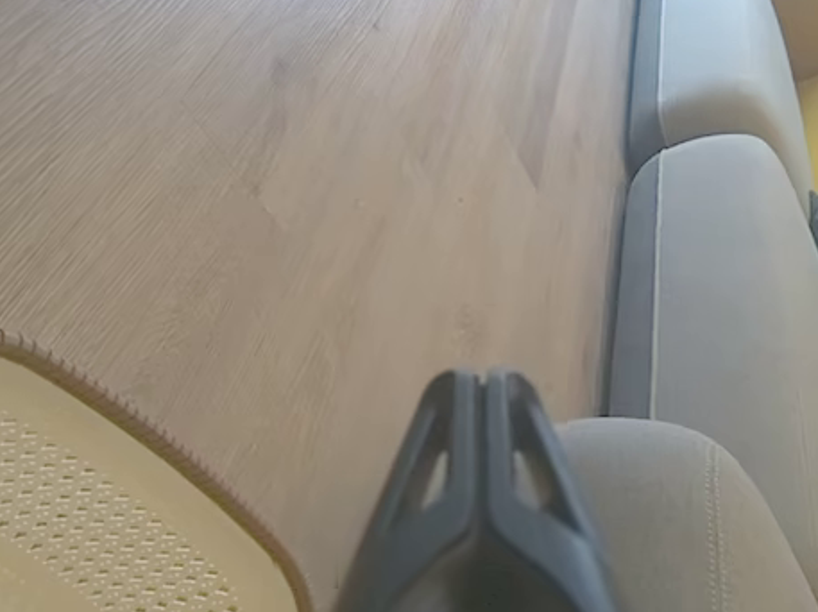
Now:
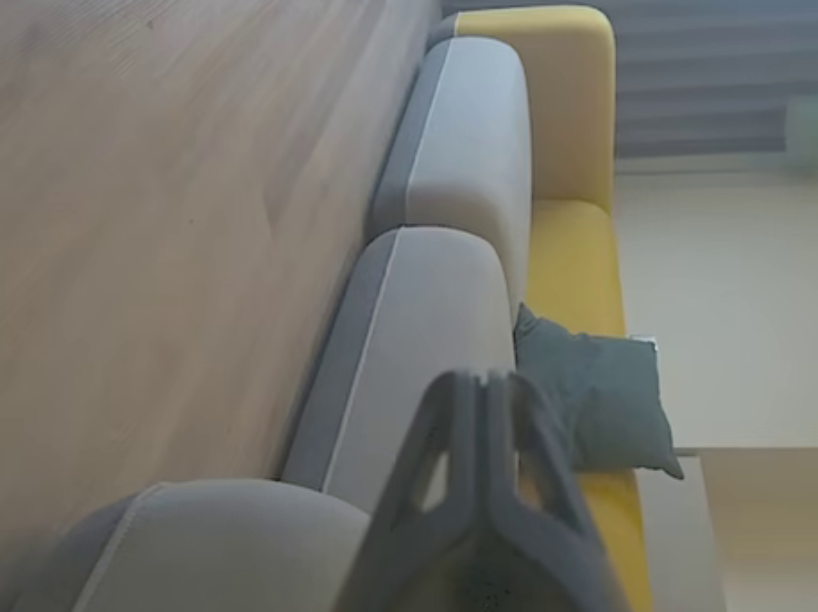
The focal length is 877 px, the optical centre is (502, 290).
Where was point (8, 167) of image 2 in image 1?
[292, 190]
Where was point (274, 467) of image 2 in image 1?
[599, 404]
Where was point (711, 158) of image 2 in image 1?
out of view
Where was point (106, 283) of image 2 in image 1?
[404, 272]
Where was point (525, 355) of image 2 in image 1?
out of view
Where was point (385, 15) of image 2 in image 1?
out of view
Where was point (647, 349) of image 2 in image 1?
out of view
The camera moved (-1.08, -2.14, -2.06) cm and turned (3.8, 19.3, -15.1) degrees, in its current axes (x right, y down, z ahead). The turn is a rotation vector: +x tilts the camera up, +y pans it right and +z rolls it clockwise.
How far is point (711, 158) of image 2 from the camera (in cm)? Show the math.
Same point in image 1: out of view, so can't triangulate
Depth by eye ≈ 365.7 cm
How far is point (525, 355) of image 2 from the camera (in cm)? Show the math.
Same point in image 1: out of view, so can't triangulate
Depth by eye ≈ 203.0 cm
